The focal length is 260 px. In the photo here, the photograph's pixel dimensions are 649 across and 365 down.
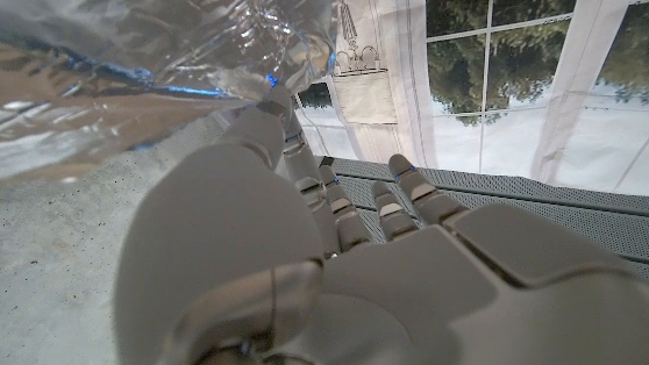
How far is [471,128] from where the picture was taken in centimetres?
45.1

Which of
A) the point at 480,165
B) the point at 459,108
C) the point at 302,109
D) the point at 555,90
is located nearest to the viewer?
the point at 555,90

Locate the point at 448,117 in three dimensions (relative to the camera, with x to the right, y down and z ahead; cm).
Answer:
(21.1, -10.2, 45.2)

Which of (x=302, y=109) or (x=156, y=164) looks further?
(x=156, y=164)

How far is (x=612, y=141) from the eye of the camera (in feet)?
1.254

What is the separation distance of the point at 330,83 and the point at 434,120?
0.202 meters

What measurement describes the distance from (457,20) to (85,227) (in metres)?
0.920

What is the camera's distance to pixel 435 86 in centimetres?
41.7

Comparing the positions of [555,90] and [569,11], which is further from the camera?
[555,90]

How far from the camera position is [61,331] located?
2.082 feet

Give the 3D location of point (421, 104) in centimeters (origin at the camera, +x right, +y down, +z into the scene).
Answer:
(16.5, -12.4, 45.0)

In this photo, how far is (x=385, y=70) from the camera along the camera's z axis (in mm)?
433

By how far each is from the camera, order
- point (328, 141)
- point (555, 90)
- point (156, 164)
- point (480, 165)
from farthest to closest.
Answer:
1. point (156, 164)
2. point (328, 141)
3. point (480, 165)
4. point (555, 90)

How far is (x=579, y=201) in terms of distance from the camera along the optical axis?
111.5 centimetres

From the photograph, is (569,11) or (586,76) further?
(586,76)

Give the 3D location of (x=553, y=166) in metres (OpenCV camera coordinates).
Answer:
(0.390, -0.025, 0.457)

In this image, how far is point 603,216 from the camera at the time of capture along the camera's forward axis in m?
1.054

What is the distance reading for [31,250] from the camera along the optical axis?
578 millimetres

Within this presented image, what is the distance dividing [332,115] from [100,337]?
33.62 inches

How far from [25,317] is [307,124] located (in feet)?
2.543

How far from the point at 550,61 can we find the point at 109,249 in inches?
40.33

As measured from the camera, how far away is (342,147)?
64.7cm
